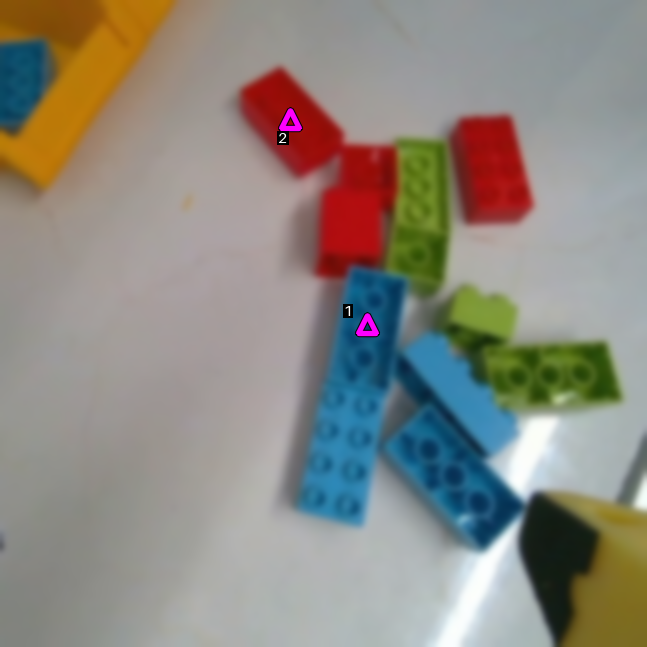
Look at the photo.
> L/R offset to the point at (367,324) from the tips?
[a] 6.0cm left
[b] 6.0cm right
[b] 6.0cm right
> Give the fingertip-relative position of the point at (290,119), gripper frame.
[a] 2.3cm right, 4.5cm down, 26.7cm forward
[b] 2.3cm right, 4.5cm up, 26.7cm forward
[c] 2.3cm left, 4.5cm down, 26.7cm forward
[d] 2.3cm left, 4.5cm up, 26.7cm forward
[b] 2.3cm right, 4.5cm up, 26.7cm forward
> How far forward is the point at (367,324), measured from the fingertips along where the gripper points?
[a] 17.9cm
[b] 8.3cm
[a] 17.9cm
